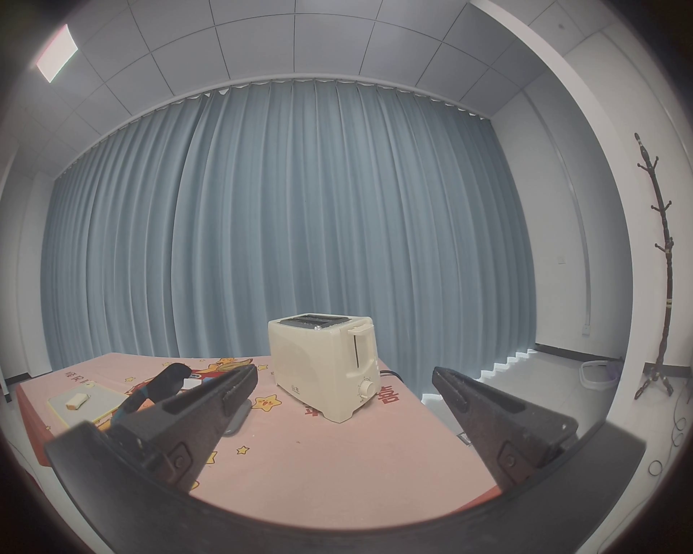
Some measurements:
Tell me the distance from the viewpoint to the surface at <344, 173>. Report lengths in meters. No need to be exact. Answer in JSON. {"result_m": 1.2}
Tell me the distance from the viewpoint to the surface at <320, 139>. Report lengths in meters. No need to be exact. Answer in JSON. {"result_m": 1.2}
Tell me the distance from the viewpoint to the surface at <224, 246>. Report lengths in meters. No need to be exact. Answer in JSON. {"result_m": 1.1}
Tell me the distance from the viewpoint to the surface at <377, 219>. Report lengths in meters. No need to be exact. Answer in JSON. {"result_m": 1.3}
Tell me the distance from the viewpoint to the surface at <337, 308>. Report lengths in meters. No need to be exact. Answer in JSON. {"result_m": 1.2}
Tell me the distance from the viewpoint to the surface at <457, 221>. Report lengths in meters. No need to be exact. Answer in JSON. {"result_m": 1.4}
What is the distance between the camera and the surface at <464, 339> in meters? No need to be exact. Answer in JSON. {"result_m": 1.3}
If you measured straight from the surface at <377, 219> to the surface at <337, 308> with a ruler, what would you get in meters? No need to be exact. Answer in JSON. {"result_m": 0.7}
